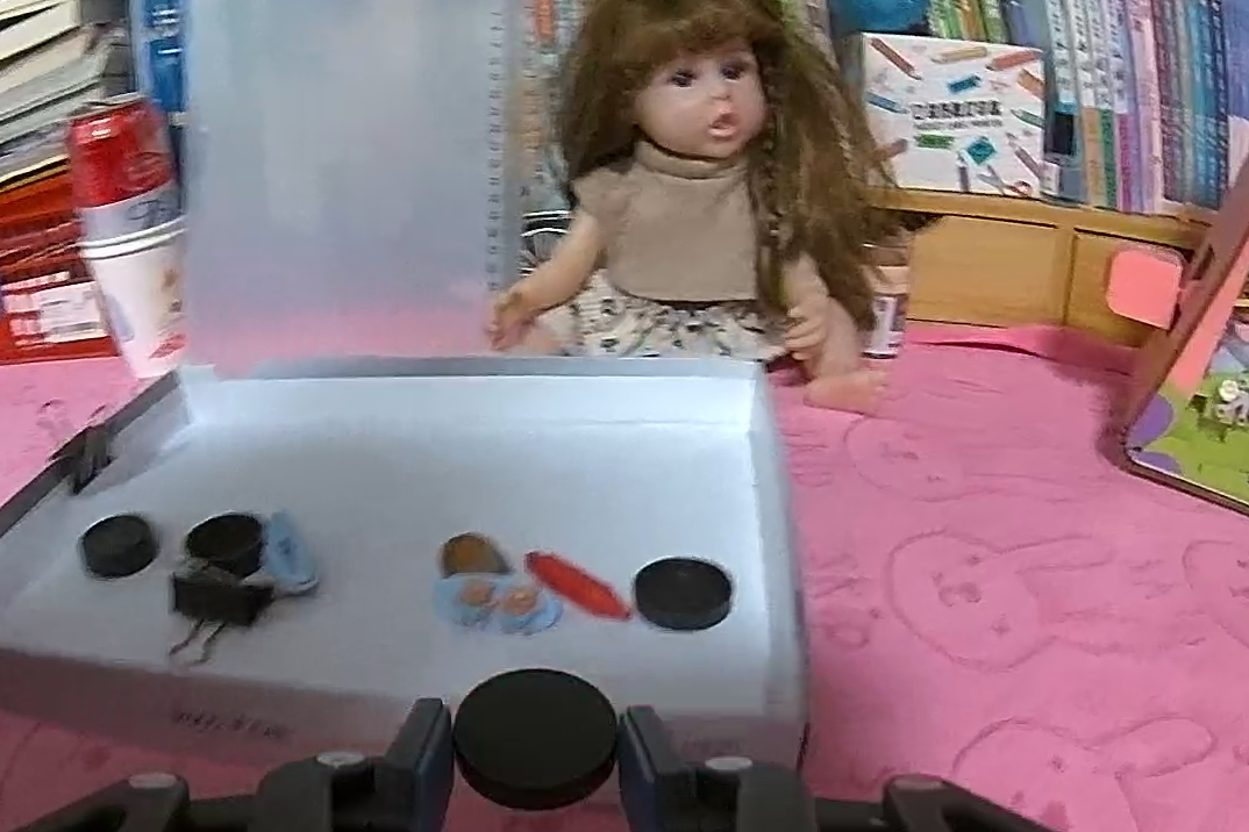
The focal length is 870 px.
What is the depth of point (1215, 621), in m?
0.250
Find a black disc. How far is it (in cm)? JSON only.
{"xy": [120, 543], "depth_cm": 32.1}
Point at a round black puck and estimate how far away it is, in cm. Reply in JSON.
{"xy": [675, 595], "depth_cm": 27.8}
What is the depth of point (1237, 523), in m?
0.298
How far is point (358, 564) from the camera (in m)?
0.317
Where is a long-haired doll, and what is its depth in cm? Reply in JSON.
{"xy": [727, 170], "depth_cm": 41.4}
